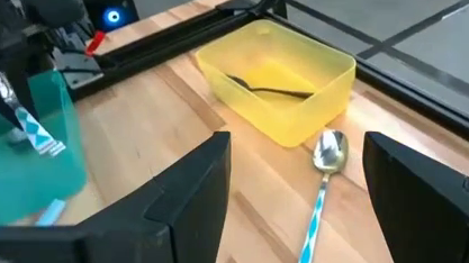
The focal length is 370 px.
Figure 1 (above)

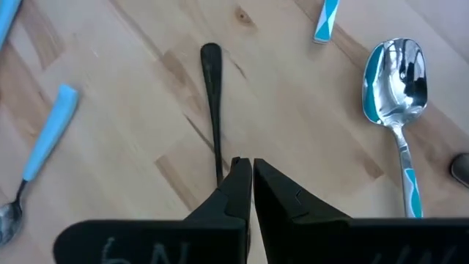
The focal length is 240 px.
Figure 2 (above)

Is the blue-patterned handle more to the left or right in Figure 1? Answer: right
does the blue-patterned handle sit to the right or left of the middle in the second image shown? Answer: left
